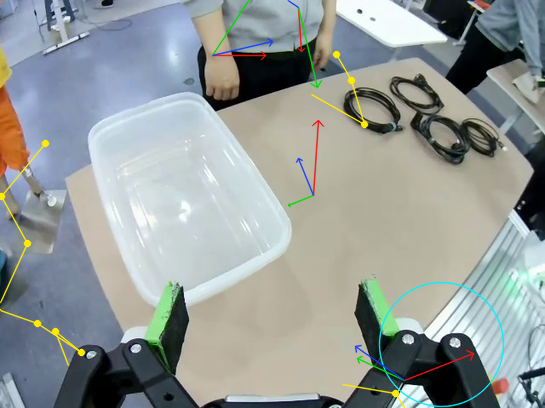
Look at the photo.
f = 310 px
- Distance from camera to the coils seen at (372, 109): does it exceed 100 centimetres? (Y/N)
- N
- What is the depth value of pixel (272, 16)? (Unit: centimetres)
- 62.7 centimetres
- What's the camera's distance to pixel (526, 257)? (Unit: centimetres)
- 73.1 centimetres
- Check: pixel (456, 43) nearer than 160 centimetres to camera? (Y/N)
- N
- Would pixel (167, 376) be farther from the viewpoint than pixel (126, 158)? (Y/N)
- N
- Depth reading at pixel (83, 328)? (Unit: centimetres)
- 113.2 centimetres
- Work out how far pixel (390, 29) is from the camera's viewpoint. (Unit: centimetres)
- 110.1 centimetres
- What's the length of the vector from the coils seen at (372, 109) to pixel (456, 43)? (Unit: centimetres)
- 372.2 centimetres
